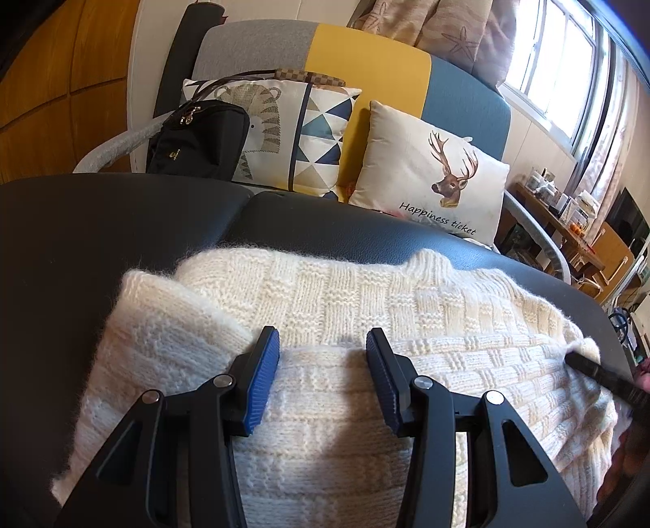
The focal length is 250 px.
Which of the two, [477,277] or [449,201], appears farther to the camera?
[449,201]

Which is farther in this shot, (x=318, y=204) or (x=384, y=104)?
(x=384, y=104)

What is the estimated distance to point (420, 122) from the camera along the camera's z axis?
0.568 metres

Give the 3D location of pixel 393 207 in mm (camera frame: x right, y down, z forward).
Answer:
(198, -172, 639)

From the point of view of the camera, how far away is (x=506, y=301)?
18.6 cm

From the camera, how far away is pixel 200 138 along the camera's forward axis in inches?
18.43

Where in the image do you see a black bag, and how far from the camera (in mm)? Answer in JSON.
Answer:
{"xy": [199, 138], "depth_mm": 469}

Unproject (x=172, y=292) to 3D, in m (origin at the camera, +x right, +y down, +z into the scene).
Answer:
(-0.065, 0.009, 0.096)

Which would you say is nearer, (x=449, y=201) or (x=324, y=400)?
(x=324, y=400)

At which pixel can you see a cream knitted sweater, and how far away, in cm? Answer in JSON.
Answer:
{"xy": [365, 293], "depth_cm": 15.8}

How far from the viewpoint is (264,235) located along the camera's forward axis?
0.207 m

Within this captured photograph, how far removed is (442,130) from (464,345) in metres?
0.696

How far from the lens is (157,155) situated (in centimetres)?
51.0

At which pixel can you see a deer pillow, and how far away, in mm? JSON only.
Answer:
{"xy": [430, 179], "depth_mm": 594}

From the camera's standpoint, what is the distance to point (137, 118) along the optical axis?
83.3 cm

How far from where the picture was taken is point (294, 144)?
56.3 centimetres

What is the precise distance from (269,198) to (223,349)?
0.610 ft

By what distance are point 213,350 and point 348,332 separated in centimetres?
7.3

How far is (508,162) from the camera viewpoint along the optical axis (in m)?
0.916

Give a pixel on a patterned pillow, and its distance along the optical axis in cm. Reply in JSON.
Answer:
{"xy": [292, 130], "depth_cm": 54.5}

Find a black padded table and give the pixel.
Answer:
(102, 227)

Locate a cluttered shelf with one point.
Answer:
(560,202)

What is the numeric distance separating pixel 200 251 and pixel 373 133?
60.7 cm
